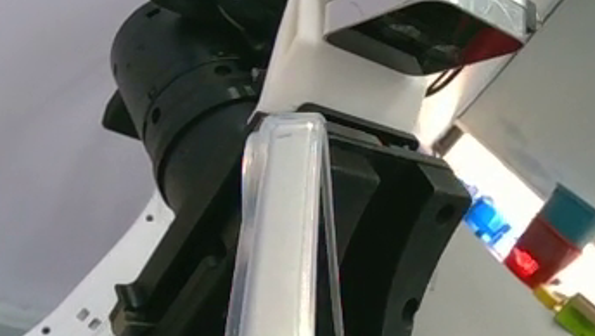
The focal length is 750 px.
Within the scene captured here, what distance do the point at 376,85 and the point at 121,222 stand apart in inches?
26.46

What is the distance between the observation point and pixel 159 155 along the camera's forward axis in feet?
0.852

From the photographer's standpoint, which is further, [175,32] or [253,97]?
[175,32]

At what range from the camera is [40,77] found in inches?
27.66

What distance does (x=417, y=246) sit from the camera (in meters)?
0.208

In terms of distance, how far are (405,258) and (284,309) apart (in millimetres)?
120

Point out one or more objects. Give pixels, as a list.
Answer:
- clear plastic phone case (277, 328)

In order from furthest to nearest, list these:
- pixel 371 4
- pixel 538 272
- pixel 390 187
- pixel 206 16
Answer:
pixel 538 272 > pixel 206 16 > pixel 390 187 > pixel 371 4

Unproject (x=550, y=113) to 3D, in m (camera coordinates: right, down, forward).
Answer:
(1.023, -0.218, 2.968)

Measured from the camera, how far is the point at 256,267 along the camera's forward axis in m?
0.098

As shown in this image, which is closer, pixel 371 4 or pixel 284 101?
pixel 371 4

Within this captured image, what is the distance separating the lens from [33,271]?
32.40 inches

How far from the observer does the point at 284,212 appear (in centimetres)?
10.3

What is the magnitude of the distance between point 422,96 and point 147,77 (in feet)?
0.366

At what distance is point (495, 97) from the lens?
10.431 feet

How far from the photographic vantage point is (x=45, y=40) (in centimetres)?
68.7

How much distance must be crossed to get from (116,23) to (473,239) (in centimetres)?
232.4

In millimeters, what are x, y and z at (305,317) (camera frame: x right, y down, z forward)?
(1, 18, 90)
